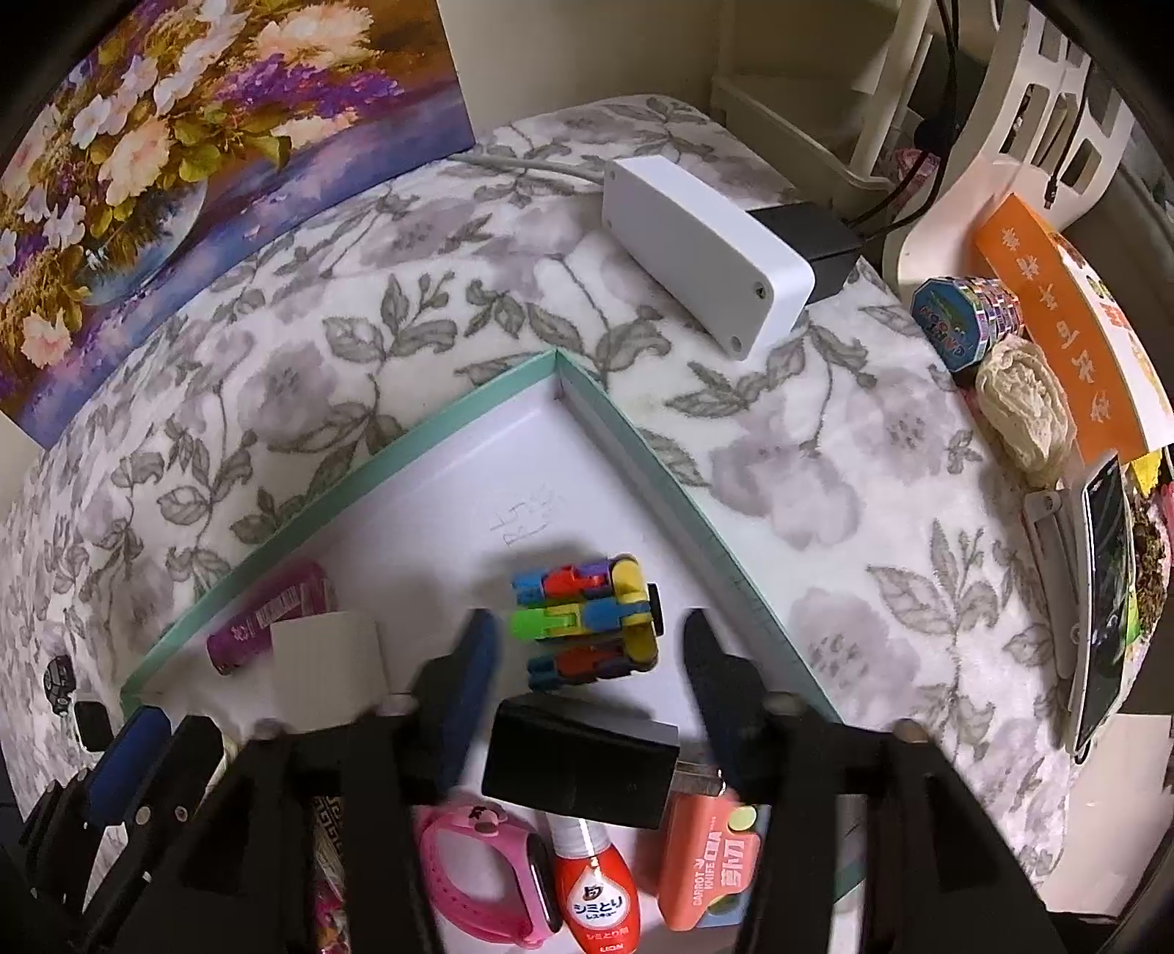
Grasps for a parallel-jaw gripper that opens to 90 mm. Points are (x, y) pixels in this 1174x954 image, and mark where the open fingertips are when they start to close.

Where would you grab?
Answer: [[470, 676], [685, 814]]

